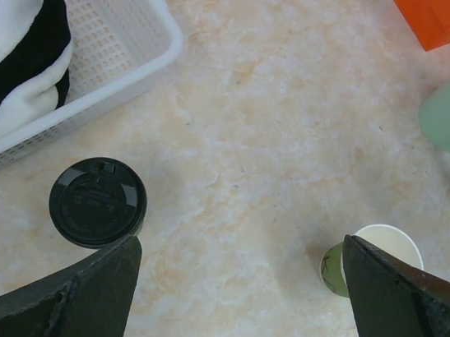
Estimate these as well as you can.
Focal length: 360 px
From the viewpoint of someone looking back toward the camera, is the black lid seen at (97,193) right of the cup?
yes
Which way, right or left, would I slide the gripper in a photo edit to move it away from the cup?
left
